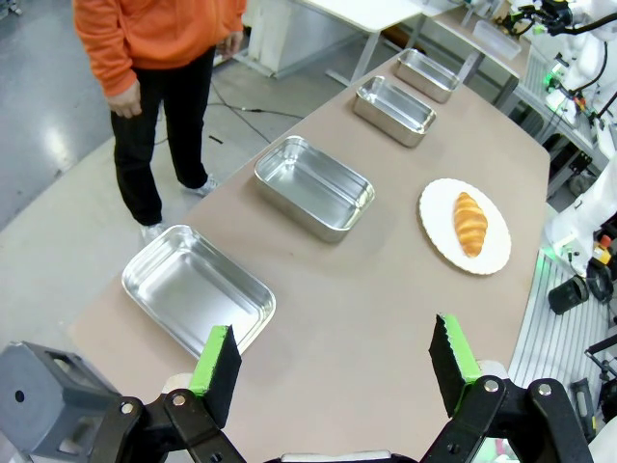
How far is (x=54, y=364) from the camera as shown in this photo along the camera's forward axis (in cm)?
76.7

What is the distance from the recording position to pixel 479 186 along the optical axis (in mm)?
743

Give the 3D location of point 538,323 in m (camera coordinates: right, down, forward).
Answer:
(0.611, 0.231, 0.770)

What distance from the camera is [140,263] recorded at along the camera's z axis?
16.64 inches

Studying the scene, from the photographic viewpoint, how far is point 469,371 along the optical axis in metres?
0.101

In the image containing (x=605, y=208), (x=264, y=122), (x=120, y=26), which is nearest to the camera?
(x=120, y=26)

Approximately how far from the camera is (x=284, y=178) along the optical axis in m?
0.605

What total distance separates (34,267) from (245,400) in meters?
1.422

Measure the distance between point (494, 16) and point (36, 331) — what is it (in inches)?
120.20

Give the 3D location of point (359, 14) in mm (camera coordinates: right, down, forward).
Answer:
(187, -817, 1105)

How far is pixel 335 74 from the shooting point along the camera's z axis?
234.7cm

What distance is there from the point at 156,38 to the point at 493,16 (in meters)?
2.134

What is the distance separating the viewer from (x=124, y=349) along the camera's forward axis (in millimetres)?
400

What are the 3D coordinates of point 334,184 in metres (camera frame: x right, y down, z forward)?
(0.045, -0.090, 0.605)

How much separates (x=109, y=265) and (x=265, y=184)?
1.158 meters

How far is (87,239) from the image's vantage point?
54.04 inches

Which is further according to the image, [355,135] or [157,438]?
[355,135]

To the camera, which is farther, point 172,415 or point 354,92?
point 354,92

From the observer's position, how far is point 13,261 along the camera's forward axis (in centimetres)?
121.3

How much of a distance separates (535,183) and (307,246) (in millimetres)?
707

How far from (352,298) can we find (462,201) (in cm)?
32.3

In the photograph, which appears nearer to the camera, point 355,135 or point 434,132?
point 355,135

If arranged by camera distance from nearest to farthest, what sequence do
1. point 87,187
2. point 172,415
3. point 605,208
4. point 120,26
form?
point 172,415 → point 120,26 → point 605,208 → point 87,187
